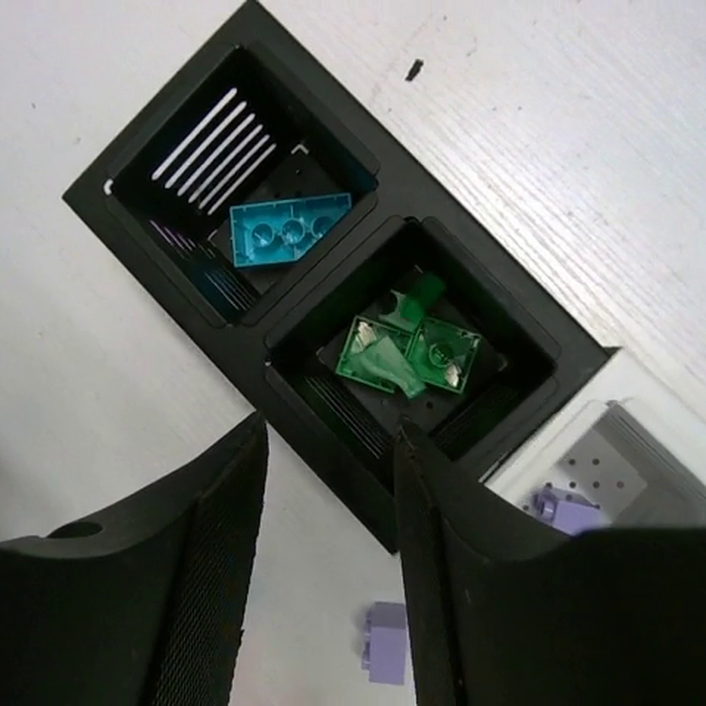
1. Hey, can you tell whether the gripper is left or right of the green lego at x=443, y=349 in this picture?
left
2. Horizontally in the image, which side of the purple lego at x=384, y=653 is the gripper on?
left
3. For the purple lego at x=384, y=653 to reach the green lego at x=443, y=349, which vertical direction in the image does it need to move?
up
